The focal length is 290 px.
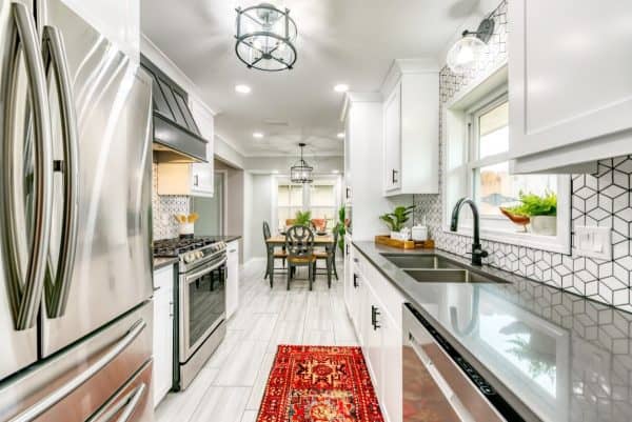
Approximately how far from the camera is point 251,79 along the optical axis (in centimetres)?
289

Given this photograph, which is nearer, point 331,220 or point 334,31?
point 334,31

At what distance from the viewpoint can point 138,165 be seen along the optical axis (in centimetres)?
108

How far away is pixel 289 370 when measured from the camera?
88.4 inches

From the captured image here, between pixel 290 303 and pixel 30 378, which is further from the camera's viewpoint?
pixel 290 303

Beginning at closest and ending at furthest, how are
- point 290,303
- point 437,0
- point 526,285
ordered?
point 526,285, point 437,0, point 290,303

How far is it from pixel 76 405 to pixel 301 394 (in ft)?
4.95

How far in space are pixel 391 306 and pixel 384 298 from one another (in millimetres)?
140

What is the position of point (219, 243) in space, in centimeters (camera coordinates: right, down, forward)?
(-89, 30, 270)

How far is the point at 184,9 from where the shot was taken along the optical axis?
1891 mm

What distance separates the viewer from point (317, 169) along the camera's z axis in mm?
7078

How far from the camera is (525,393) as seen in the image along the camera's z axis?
514 mm

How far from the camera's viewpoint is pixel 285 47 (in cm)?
190

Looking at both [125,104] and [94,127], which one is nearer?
[94,127]

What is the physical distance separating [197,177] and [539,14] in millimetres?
2985

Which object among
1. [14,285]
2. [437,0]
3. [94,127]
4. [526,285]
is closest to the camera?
[14,285]

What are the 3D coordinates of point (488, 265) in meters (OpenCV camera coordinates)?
(1.02, 0.32, 1.74)

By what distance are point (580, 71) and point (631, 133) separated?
205 mm

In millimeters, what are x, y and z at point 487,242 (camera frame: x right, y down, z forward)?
(1046, 193, 1796)

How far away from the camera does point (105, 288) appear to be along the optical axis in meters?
0.89

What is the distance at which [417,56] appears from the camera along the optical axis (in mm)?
2492

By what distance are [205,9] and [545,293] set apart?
7.91ft

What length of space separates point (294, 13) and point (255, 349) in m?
2.65
